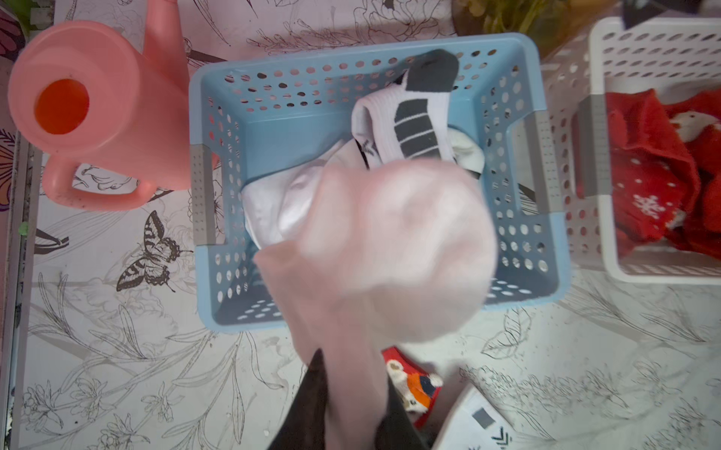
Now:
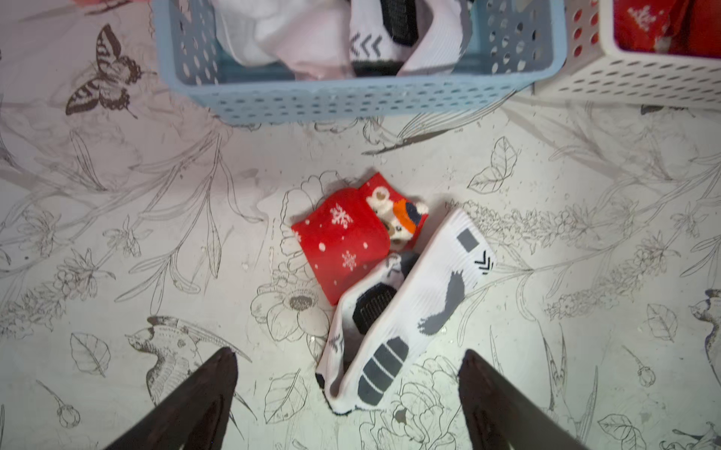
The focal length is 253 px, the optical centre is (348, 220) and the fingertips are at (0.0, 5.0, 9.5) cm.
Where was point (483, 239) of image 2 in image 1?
[498, 416]
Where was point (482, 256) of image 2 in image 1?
[499, 433]
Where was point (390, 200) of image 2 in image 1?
[404, 371]
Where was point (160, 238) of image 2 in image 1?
[191, 404]
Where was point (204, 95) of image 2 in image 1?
[233, 331]
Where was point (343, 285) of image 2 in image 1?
out of view
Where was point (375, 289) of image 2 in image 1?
out of view
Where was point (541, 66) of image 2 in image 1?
[547, 291]
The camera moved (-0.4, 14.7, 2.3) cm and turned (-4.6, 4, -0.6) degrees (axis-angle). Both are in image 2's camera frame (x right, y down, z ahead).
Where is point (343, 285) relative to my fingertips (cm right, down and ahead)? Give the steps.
Match in image 1: out of view, so can't triangulate
Depth by eye: about 23.5 cm
Right of the camera: about -0.5 cm
Down from the camera: about 5.7 cm
Offset = (right, down, depth) - fingertips = (-0.5, 5.7, 23.5) - (0.0, 5.0, 9.5) = (-0.5, 0.7, 14.0) cm
Between the fingers? no
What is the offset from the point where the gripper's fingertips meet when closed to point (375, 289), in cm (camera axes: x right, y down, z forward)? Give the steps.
Match in image 1: out of view, so can't triangulate
Depth by eye: about 22.7 cm
Right of the camera: about 2.4 cm
Down from the camera: about 5.8 cm
Offset = (right, down, depth) - fingertips = (2.4, 5.8, 22.7) - (0.0, 5.0, 9.5) = (2.4, 0.8, 13.2) cm
Between the fingers? no
